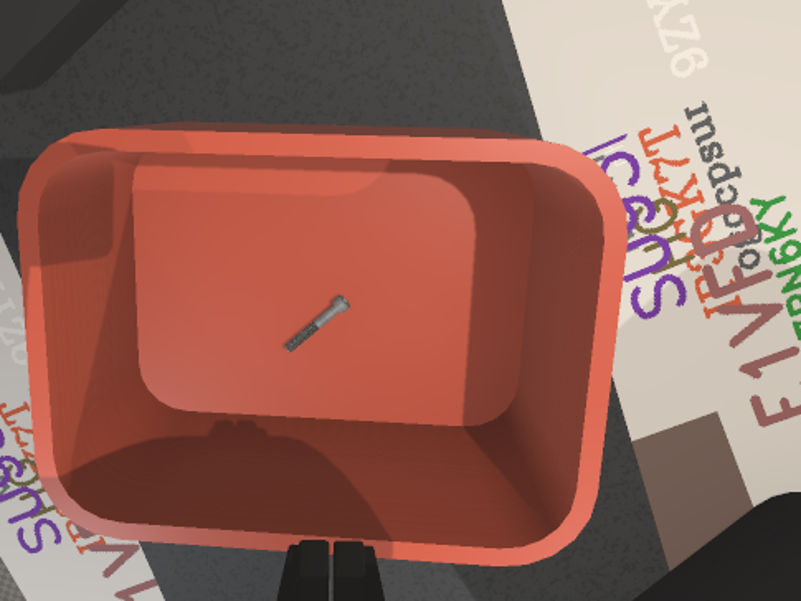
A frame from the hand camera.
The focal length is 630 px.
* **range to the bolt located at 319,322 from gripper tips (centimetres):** 11.0
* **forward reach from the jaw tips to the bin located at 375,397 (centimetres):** 11.2
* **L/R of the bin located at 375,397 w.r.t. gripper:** right
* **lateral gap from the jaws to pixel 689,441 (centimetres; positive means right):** 14.1
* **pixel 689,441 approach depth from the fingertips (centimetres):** 10.9
